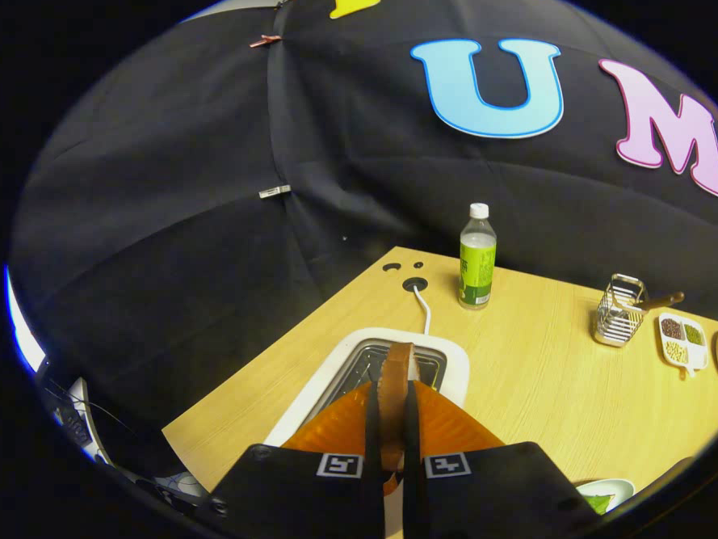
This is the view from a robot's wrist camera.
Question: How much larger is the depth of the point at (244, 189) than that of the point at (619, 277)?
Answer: 414 millimeters.

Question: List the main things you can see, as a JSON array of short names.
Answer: ["wooden table", "bottle with green label", "white appliance with dark tray", "wire basket", "divided white dish", "black fabric", "colourful letters", "gripper with orange fingers"]

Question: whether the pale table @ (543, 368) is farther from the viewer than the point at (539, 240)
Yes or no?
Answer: No.

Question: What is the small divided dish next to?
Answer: The divided dish is next to the small metal wire basket.

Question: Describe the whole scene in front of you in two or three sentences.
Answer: A pale wooden table stands in front of black fabric decorated with large colourful letters. On the table are a white appliance with a dark metal tray, a bottle with a green label, a small wire basket and a divided white dish of food bits. My gripper, with orange fingers and black-and-white markers, is holding a brownish object over the appliance.

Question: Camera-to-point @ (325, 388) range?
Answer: 188 millimeters.

